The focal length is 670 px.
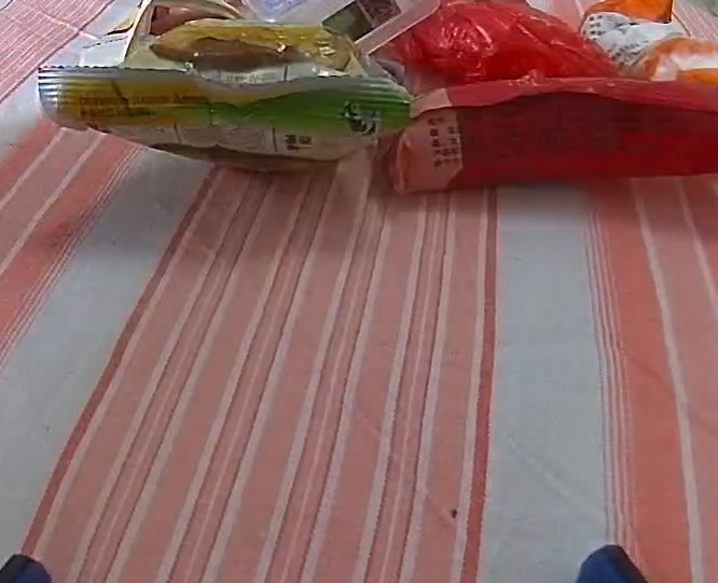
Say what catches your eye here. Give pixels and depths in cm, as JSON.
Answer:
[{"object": "green snack bag", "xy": [221, 105], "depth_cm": 15.4}, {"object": "round table", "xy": [291, 433], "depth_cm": 13.0}, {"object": "orange wrapper", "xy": [658, 24], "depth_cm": 23.2}, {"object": "red wrapper", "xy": [582, 137], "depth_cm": 17.5}]

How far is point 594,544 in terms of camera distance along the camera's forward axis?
114 mm

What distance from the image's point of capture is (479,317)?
15.5 cm

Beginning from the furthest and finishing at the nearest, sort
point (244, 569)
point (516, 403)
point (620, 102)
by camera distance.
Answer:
point (620, 102), point (516, 403), point (244, 569)

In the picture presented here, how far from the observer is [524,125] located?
0.570 ft

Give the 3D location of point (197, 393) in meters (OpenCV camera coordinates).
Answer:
(-0.034, 0.021, 0.136)

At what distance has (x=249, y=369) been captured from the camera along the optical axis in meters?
0.14

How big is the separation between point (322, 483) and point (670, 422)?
0.08m

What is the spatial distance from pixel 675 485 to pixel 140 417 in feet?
0.37

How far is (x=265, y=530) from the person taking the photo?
11.4 cm

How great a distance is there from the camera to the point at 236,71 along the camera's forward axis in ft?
0.51

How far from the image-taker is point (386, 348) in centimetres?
14.7

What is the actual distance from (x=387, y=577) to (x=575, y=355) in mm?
70

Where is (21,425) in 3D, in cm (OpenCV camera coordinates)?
(-7.3, 2.7, 12.8)

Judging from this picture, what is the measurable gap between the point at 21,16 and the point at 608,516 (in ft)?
1.21

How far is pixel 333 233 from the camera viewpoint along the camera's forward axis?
17.6 centimetres

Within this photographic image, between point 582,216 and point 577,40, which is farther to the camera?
point 577,40

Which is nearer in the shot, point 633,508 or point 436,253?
point 633,508
